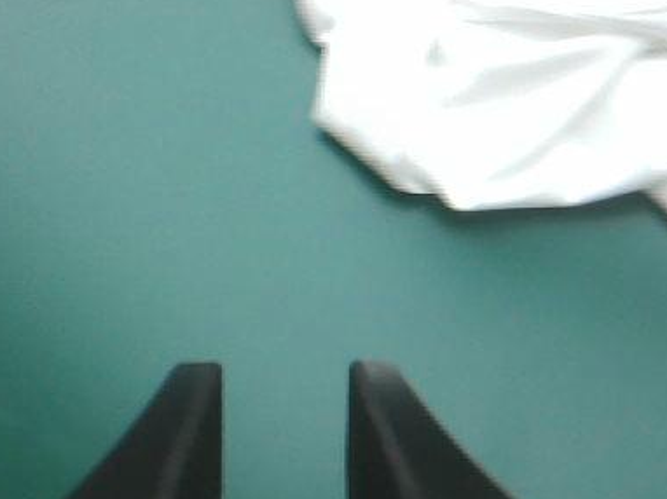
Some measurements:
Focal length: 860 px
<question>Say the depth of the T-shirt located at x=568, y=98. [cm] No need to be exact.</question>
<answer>around 41 cm</answer>
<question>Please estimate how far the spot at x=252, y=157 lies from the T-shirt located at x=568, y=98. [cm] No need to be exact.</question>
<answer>around 15 cm</answer>
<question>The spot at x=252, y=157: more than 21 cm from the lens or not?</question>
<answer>yes</answer>
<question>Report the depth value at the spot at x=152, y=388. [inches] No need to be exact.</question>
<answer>around 15 in</answer>
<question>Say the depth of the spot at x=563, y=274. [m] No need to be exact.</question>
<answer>around 0.39 m</answer>
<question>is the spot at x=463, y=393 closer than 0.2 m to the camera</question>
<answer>no</answer>
